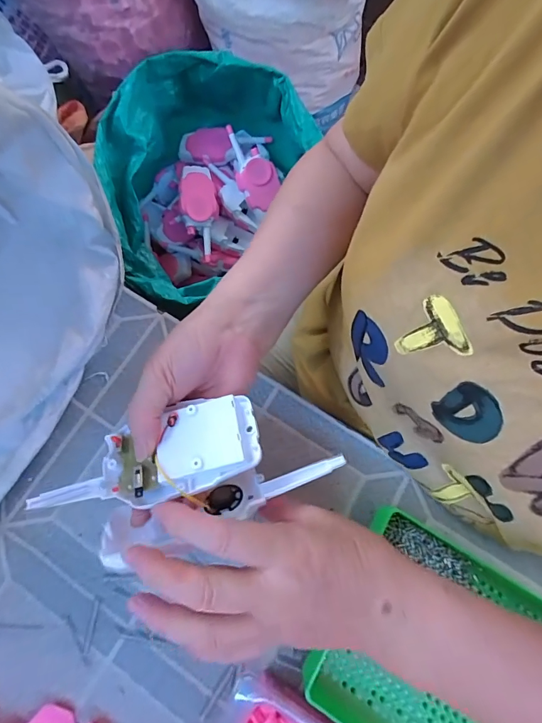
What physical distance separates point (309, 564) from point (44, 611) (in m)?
0.250

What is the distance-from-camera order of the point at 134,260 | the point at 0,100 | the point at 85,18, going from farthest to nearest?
the point at 85,18, the point at 134,260, the point at 0,100

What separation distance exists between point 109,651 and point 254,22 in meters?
1.110

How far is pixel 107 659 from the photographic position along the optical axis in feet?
1.051

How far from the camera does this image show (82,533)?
335 mm

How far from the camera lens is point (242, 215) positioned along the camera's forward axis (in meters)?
0.646

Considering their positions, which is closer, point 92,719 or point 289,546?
point 289,546

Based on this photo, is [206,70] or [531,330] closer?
[531,330]

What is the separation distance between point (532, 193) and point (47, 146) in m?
0.324

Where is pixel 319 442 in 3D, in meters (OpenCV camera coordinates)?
(0.042, 0.072, 0.366)

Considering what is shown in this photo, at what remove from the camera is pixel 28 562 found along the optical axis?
1.070 ft

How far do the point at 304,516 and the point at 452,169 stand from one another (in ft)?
0.719

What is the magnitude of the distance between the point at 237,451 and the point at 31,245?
31.1 centimetres

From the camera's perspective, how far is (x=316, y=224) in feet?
1.064

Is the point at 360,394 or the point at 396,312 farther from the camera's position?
the point at 360,394

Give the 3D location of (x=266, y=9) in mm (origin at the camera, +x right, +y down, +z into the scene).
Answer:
(-13, -774, 773)

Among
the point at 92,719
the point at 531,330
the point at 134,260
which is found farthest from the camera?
the point at 134,260

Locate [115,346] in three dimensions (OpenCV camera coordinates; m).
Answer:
(-0.158, -0.017, 0.369)

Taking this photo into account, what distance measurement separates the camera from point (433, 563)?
0.330 metres

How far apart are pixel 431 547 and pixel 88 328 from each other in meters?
0.343

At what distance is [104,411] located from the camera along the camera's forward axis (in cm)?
35.4

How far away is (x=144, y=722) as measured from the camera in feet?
1.033

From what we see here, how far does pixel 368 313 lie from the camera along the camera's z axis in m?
0.261
